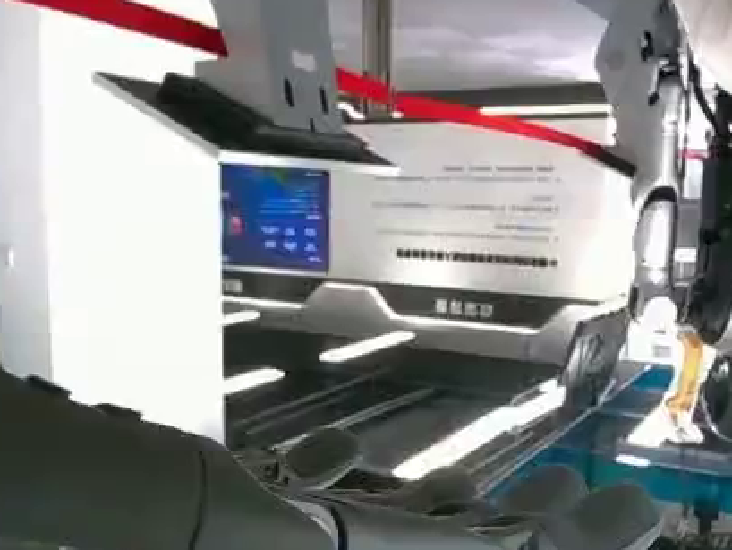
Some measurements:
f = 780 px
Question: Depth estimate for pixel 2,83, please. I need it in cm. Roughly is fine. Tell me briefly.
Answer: Pixel 2,83 lies at roughly 333 cm from the camera.

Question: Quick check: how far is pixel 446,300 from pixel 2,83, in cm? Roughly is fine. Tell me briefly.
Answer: The real-world distance between pixel 446,300 and pixel 2,83 is approximately 499 cm.

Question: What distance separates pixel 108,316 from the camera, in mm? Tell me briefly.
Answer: Looking through the camera, pixel 108,316 is about 3515 mm away.

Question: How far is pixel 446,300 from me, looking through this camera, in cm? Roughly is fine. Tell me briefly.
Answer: Pixel 446,300 lies at roughly 764 cm from the camera.

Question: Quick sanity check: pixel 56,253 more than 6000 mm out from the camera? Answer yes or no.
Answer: No

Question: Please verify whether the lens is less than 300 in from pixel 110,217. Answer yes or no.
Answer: Yes

